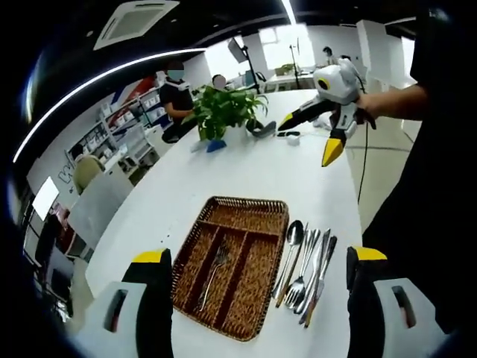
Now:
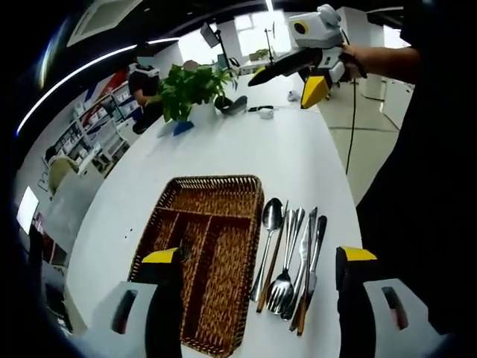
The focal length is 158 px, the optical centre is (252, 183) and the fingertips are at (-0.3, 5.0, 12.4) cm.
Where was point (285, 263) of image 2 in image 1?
[301, 271]
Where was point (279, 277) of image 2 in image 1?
[296, 281]
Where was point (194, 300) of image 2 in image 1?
[227, 295]
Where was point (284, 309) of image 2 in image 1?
[296, 306]
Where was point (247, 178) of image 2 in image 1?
[277, 203]
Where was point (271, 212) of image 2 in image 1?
[294, 232]
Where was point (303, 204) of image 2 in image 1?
[320, 226]
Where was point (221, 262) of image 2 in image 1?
[251, 267]
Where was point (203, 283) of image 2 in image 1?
[236, 283]
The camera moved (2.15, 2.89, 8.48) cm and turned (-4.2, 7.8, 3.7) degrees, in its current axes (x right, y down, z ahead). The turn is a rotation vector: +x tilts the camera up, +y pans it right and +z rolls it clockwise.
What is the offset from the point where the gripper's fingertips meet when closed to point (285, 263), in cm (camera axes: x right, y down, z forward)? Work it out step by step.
Match in image 1: (301, 271)
Lens distortion: too large to triangulate
Estimated depth ≈ 24.7 cm
Right of the camera ≈ 5.8 cm
Down from the camera ≈ 14.2 cm
Offset = (right, down, depth) − fingertips = (5.8, 14.2, 24.7) − (-0.3, 5.0, 12.4) = (6.1, 9.2, 12.3) cm
Between the fingers? no
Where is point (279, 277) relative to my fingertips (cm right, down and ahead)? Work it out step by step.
Match in image 1: (296, 281)
Lens distortion: too large to triangulate
Estimated depth ≈ 22.6 cm
Right of the camera ≈ 4.5 cm
Down from the camera ≈ 15.6 cm
Offset = (right, down, depth) − fingertips = (4.5, 15.6, 22.6) − (-0.3, 5.0, 12.4) = (4.8, 10.6, 10.2) cm
Between the fingers? no
